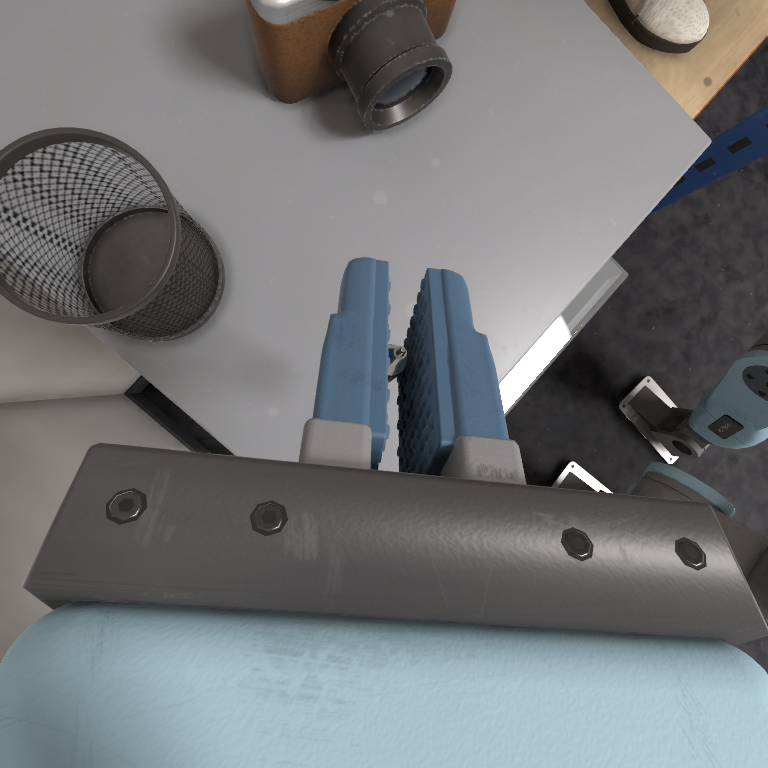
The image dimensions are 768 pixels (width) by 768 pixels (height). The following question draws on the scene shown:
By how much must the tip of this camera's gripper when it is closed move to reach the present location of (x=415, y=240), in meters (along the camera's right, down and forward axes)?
(0.018, -0.078, 0.182)

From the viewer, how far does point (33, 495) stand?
0.551 meters

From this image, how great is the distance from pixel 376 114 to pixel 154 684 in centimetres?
30.7

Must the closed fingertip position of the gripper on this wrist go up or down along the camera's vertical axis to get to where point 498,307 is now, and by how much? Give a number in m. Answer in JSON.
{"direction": "up", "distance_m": 0.034}

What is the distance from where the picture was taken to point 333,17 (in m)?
0.245

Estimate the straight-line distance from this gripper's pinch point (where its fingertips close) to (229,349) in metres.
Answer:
0.197

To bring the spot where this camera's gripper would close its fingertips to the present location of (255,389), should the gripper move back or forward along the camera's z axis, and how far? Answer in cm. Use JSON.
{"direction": "forward", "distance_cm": 17.1}

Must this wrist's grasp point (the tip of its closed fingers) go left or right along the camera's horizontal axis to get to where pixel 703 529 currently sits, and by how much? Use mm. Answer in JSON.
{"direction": "right", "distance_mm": 46}

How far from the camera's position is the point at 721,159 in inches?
17.31

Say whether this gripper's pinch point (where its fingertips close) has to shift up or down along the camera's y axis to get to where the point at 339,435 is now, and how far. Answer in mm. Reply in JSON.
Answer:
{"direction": "down", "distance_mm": 26}

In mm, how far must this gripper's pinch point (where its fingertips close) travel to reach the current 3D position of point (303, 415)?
187

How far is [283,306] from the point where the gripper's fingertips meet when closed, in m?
0.188

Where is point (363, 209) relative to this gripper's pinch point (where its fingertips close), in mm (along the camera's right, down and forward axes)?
(-16, -96, 178)

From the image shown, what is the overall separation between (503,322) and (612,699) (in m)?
0.283

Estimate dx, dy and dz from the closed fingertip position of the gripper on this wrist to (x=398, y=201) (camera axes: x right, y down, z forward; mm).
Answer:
(7, -103, 181)

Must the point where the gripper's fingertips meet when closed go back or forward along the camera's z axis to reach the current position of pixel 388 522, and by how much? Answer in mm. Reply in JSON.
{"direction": "back", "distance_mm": 66}

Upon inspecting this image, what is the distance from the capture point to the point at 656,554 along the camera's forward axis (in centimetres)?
6.8

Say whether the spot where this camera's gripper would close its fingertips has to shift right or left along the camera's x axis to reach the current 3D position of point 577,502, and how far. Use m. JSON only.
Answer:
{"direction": "right", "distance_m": 0.027}

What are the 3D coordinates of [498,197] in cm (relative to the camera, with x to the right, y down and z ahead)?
(7.8, -12.7, 31.9)
